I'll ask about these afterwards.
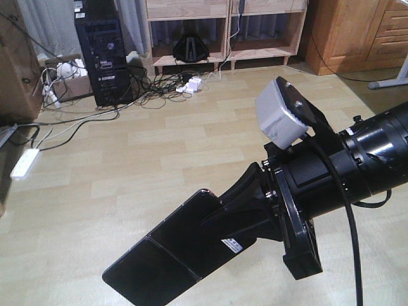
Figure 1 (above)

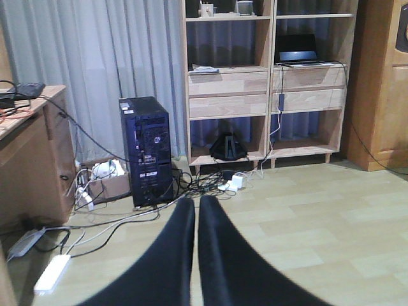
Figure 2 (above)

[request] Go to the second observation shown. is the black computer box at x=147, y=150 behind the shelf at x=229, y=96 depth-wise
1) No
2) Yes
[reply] 1)
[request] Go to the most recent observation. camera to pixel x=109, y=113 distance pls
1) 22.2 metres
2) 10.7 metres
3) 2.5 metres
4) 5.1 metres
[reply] 3)
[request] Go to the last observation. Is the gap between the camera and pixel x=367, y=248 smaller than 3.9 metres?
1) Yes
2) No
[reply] 1)
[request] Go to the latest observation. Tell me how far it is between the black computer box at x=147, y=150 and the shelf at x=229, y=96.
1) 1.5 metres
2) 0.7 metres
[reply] 2)
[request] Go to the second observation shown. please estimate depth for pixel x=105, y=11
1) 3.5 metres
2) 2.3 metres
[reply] 2)
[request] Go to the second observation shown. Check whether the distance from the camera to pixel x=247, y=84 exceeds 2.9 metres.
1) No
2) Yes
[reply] 1)
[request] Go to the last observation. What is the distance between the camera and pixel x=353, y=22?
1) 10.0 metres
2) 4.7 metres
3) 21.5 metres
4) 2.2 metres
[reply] 4)
